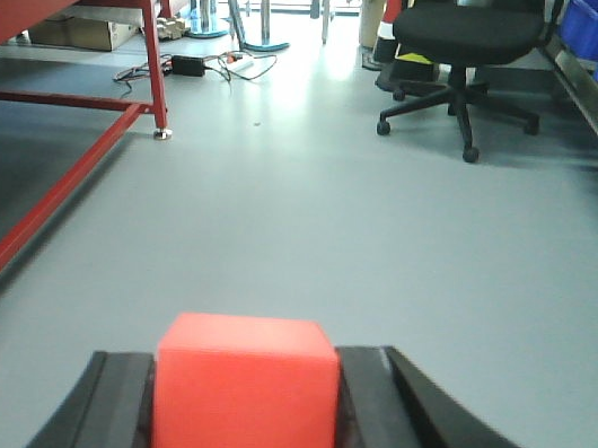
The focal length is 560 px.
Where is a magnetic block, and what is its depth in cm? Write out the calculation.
Location: (245, 385)
Edge pixels: (153, 415), (333, 428)
Size in pixels = √((333 − 153)² + (428 − 415)²) = 180 px
Real size ≈ 3.0 cm
Distance from the camera = focal length × real size / size in pixels = 560 × 3.0 / 180 = 9.3 cm
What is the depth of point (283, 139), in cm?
233.4
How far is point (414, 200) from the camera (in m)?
1.935
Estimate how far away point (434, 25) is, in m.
2.071
